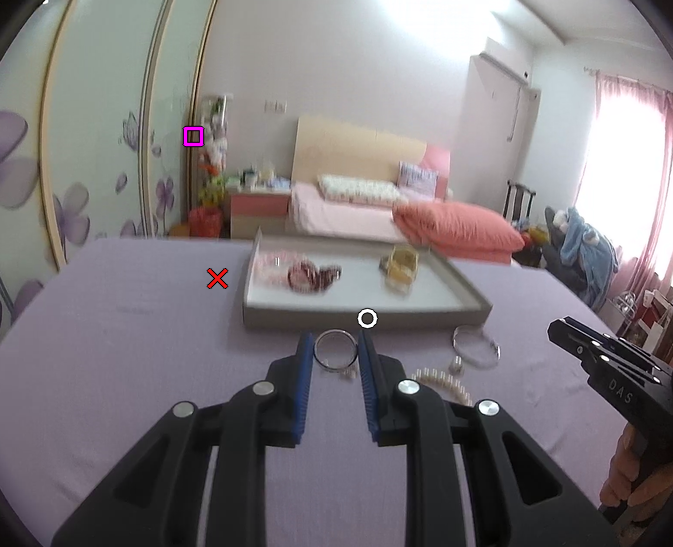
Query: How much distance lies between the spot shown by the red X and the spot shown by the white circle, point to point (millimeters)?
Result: 211
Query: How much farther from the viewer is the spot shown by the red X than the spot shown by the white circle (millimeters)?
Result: 53
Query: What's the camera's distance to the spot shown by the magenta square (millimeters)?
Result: 1702
